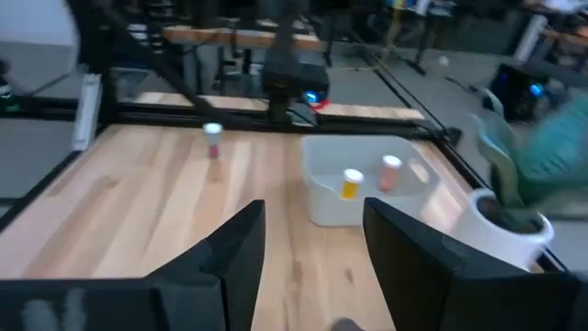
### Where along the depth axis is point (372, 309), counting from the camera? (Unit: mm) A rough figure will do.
338 millimetres.

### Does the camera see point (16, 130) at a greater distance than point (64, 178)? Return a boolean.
True

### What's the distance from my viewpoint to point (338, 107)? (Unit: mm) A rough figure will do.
819 millimetres.

